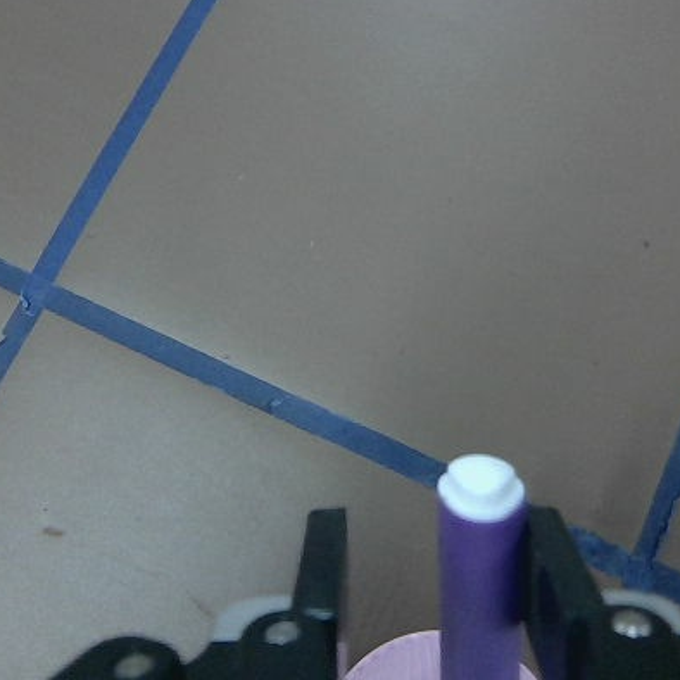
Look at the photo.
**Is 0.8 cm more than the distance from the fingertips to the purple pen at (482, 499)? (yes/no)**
no

